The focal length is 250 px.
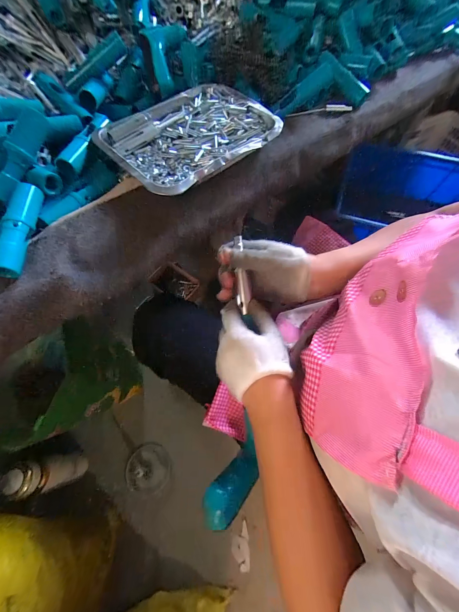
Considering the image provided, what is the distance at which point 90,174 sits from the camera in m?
0.353

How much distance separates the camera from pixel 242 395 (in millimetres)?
266

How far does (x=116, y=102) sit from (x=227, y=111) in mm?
208

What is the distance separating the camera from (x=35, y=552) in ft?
1.404

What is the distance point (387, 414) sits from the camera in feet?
0.532

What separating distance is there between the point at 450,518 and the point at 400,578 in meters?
0.058

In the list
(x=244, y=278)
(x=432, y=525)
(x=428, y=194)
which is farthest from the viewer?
(x=428, y=194)

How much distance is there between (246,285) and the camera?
1.007 feet

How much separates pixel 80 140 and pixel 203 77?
0.285m

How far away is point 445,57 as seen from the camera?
23.59 inches

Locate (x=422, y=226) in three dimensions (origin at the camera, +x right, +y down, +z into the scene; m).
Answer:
(0.207, -0.085, 0.266)

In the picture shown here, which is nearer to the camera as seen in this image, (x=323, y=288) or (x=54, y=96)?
(x=323, y=288)

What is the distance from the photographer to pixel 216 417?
1.212 ft

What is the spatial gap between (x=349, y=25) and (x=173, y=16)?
1.146 ft

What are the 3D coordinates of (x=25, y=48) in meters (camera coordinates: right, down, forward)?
(-0.345, -0.437, 0.422)

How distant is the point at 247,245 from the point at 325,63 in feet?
1.346

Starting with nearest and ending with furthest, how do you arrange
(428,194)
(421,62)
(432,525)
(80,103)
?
(432,525), (80,103), (421,62), (428,194)

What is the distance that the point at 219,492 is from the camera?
27.0cm

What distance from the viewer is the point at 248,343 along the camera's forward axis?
0.267 m

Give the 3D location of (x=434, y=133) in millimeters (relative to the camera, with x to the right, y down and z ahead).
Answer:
(880, -740, 1067)

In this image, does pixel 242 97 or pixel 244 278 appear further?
pixel 242 97

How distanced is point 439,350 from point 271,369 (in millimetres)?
136

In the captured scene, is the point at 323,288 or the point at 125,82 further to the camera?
the point at 125,82
